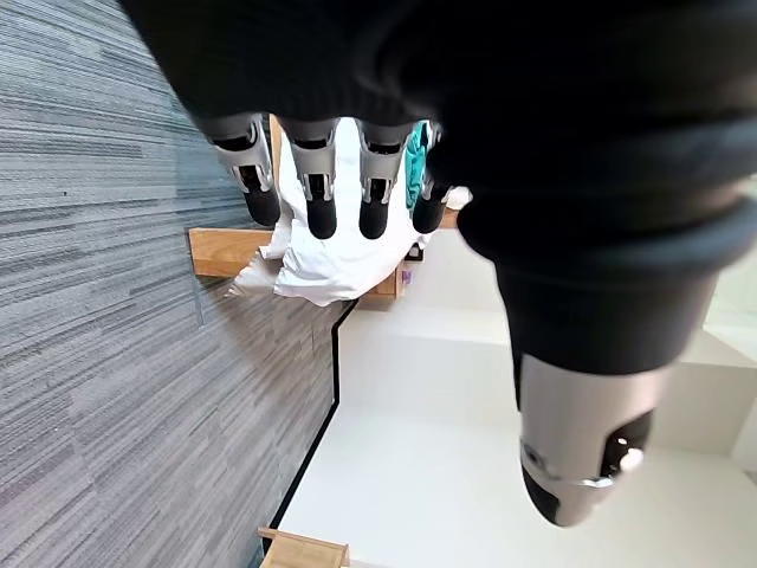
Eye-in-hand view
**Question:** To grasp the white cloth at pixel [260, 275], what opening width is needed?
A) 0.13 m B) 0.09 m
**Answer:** B

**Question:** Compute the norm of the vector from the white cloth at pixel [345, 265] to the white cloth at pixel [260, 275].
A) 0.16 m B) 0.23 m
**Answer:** B

